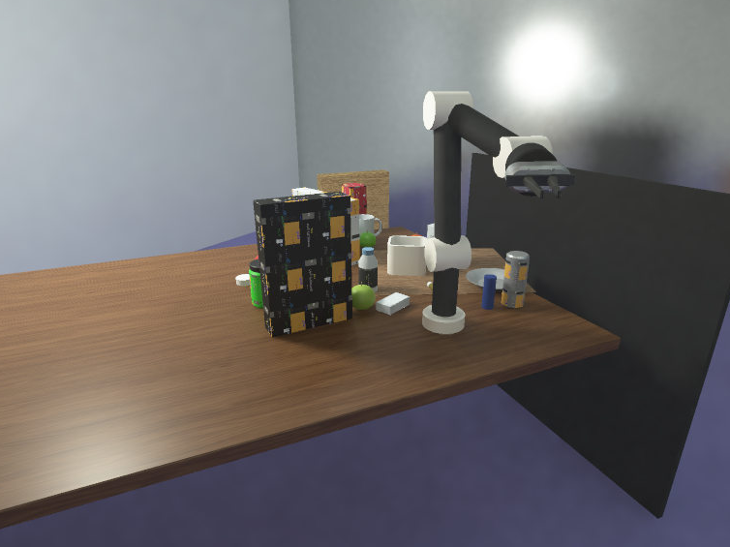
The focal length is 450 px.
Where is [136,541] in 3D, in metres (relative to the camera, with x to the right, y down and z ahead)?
(-0.634, 0.746, 1.262)

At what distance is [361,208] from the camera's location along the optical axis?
65.13 inches

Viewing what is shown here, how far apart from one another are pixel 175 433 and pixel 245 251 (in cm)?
91.0

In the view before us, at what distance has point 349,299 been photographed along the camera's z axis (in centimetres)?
103.8

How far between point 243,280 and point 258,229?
0.366m

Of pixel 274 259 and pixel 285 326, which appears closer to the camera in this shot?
pixel 274 259

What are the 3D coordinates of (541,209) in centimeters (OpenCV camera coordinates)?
(60.8, -22.0, 155.8)

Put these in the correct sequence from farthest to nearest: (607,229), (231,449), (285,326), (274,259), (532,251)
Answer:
(532,251) → (607,229) → (285,326) → (274,259) → (231,449)

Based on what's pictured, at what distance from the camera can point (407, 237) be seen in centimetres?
137.4

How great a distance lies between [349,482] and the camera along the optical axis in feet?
4.759

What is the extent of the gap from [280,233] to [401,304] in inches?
13.95

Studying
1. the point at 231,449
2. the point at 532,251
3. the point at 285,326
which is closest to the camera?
the point at 231,449

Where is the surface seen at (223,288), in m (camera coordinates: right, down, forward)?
(-0.384, 0.042, 1.232)

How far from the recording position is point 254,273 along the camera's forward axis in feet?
3.549

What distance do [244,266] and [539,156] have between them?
96.3 cm

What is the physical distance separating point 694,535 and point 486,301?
3.063 ft

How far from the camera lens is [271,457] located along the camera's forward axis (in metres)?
1.557

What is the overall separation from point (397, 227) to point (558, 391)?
84.6 cm

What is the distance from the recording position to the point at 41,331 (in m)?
1.010

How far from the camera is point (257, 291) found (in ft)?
3.588

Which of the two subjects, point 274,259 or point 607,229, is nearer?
point 274,259

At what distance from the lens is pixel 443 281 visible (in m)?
0.957

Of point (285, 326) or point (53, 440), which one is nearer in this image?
point (53, 440)
